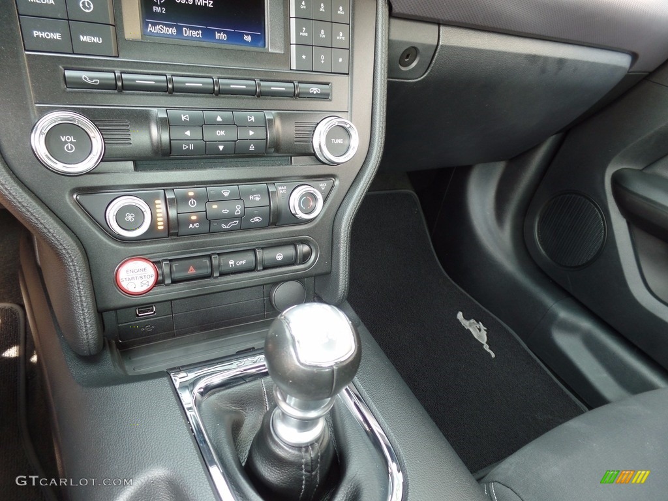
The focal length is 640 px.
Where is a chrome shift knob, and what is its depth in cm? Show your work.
Location: (308, 366)
Edge pixels: (294, 444), (322, 304)
Apparent size = sqrt((322 - 294)^2 + (444 - 304)^2) = 143 px
Actual size ≈ 9.2 cm
Depth = focal length * actual size / apparent size = 640 * 9.2 / 143 = 41.2 cm
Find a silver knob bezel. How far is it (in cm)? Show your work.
Location: (51, 159)
Edge pixels: (32, 130), (103, 156)
Apparent size = sqrt((103 - 32)^2 + (156 - 130)^2) = 76 px
Actual size ≈ 5.4 cm
Depth = focal length * actual size / apparent size = 640 * 5.4 / 76 = 45.5 cm
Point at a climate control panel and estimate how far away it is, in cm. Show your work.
Location: (206, 209)
Edge pixels: (90, 215), (327, 197)
Apparent size = sqrt((327 - 90)^2 + (215 - 197)^2) = 238 px
Actual size ≈ 19.2 cm
Depth = focal length * actual size / apparent size = 640 * 19.2 / 238 = 51.6 cm
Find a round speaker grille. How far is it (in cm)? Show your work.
Location: (571, 229)
Edge pixels: (566, 193), (576, 267)
Apparent size = sqrt((576 - 566)^2 + (267 - 193)^2) = 75 px
Actual size ≈ 11.3 cm
Depth = focal length * actual size / apparent size = 640 * 11.3 / 75 = 96.4 cm
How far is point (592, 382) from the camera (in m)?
0.921
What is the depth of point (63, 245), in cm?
47.9
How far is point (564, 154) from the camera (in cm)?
98.3
